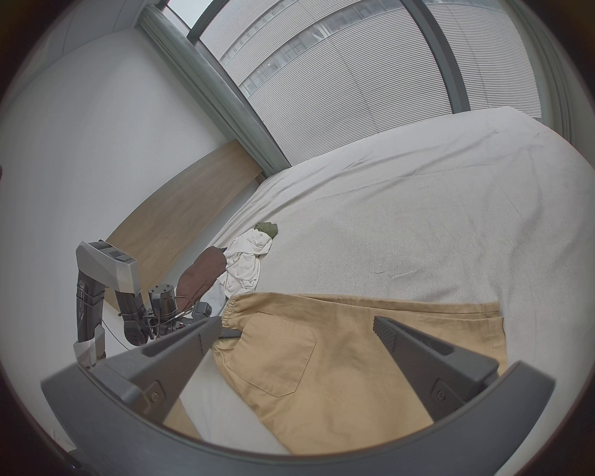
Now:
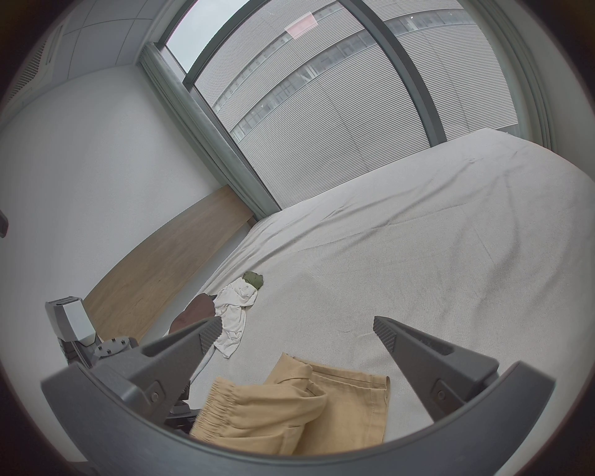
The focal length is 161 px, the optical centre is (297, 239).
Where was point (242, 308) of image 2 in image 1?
[256, 256]
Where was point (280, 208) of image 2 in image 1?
[290, 165]
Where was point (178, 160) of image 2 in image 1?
[183, 115]
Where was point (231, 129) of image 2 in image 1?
[238, 84]
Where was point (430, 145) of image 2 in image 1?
[453, 111]
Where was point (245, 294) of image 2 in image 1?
[259, 242]
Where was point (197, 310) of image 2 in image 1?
[207, 263]
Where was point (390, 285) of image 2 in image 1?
[422, 229]
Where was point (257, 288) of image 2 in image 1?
[272, 237]
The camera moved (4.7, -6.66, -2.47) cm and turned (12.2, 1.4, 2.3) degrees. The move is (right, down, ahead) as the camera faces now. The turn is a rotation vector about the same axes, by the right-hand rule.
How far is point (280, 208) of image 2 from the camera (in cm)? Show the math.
Match in image 1: (290, 165)
Lens distortion: small
With the camera's turn undone = (290, 165) rotated by (-12.2, -1.4, -2.3) degrees = (285, 204)
Shift in x = 285 - 280 = 5 px, too small to triangulate
Depth by eye: about 148.1 cm
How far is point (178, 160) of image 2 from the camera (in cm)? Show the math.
Match in image 1: (183, 115)
Lens distortion: too large to triangulate
Depth by eye: about 110.9 cm
